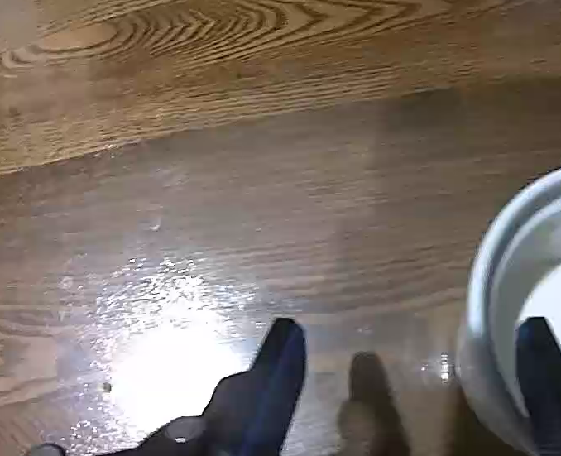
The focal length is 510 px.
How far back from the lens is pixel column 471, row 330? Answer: It's 104 mm away.
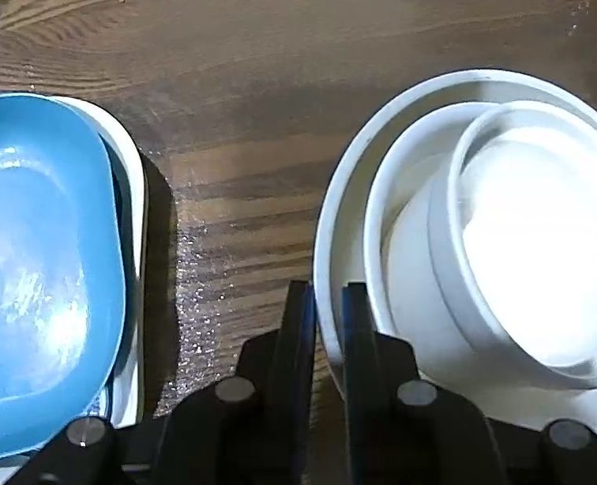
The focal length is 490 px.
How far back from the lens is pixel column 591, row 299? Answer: It's 134 mm away.
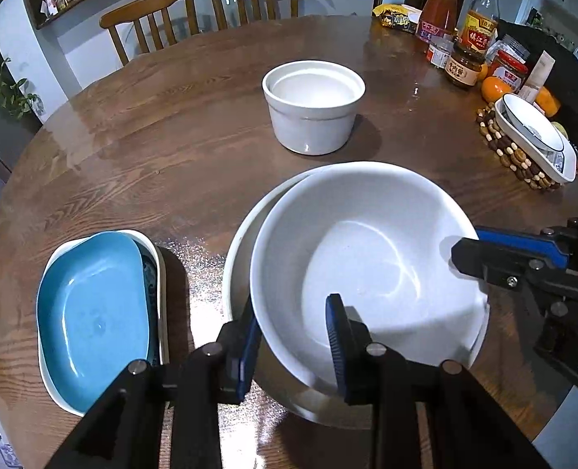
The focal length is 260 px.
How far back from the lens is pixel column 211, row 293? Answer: It's 173 mm away.
